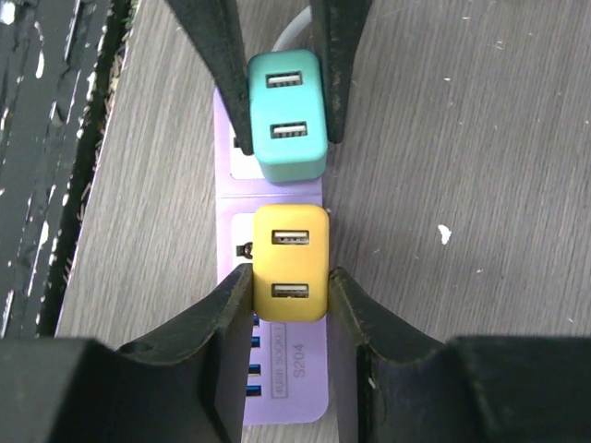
I want to know how far the point at <534, 155> is from the camera.
[1] 10.1 cm
[2] 21.2 cm
[3] 44.3 cm
[4] 4.8 cm
[2] 21.2 cm
7 cm — is the point at <250, 204> closer than that to the camera?
[1] No
[2] Yes
[1] No
how far away is the point at <405, 339> from the camera in this shot
[1] 7.8 cm
[2] 3.9 cm
[3] 32.3 cm
[4] 15.9 cm
[1] 7.8 cm
